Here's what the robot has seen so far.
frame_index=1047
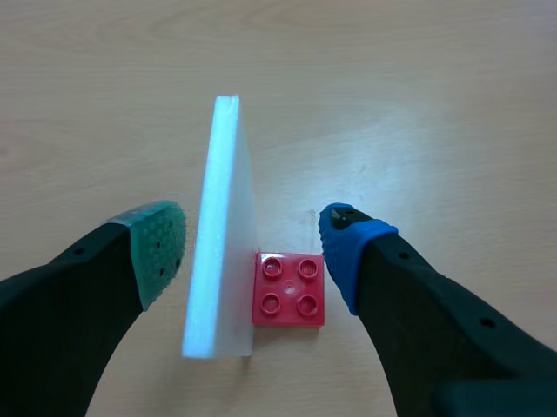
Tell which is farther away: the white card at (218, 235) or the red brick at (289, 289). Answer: red brick
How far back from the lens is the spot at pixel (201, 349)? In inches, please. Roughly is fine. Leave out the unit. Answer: 3
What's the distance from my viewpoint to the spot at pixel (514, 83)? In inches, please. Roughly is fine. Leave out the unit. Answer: 9
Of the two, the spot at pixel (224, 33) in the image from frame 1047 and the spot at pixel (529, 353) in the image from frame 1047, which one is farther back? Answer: spot at pixel (224, 33) in the image from frame 1047
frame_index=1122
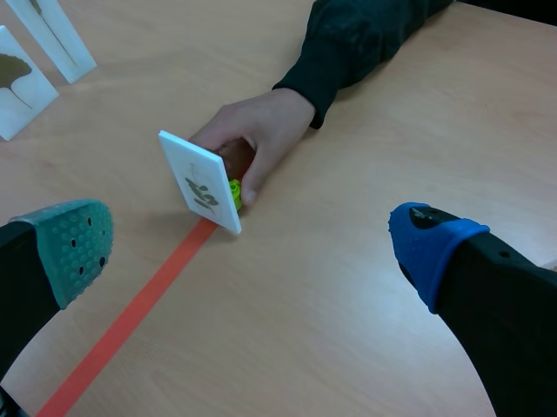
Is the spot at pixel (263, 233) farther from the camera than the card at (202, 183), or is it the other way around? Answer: spot at pixel (263, 233)
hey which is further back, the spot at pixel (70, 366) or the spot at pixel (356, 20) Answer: spot at pixel (356, 20)
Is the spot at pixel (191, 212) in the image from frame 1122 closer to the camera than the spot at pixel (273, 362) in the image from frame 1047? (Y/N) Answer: N
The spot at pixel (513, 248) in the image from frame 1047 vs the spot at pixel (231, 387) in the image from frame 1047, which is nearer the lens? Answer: spot at pixel (231, 387) in the image from frame 1047
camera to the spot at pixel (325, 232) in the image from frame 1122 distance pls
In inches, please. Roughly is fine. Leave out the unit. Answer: 13
